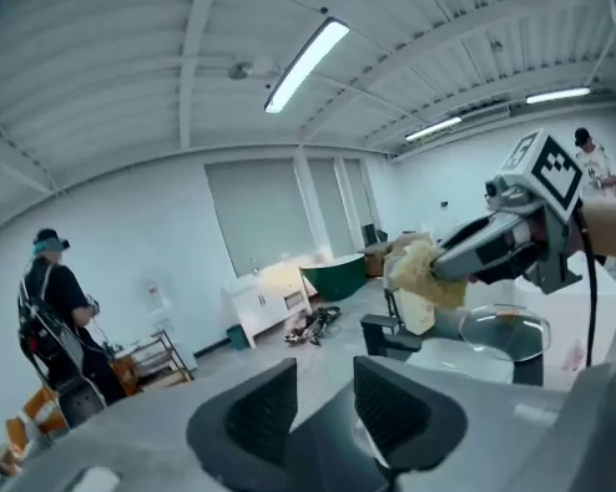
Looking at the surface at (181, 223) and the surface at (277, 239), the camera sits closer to the surface at (181, 223).
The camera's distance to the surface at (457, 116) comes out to 2.33 meters.
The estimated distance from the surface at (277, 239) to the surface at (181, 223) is 1.45 meters.
